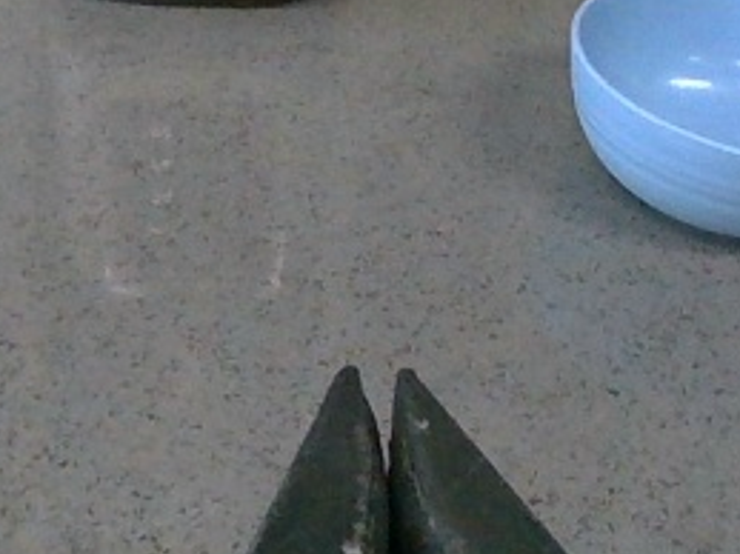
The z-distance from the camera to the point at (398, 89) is 498mm.
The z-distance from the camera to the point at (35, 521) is 304mm.
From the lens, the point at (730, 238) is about 434mm away.
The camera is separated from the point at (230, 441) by 334mm.
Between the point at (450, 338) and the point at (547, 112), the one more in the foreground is the point at (450, 338).
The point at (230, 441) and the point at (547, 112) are 228mm apart.
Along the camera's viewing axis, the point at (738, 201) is 393mm out.
